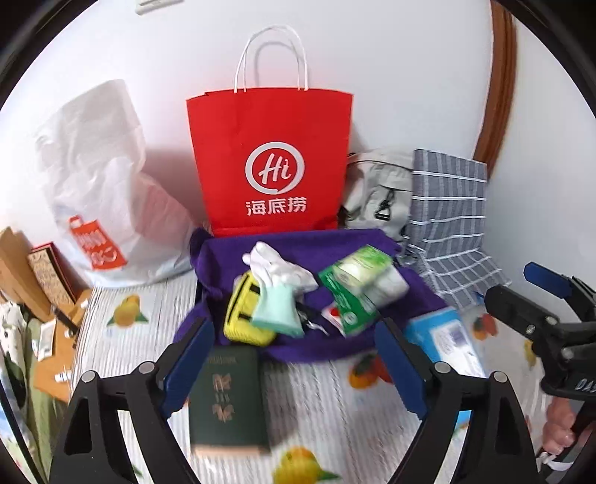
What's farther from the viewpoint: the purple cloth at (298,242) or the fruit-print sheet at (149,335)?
purple cloth
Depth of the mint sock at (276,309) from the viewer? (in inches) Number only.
11.2
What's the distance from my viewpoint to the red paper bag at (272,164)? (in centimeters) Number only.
30.8
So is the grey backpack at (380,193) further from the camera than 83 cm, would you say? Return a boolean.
false
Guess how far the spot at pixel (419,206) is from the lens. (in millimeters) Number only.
339
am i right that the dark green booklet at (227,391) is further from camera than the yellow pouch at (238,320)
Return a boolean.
false
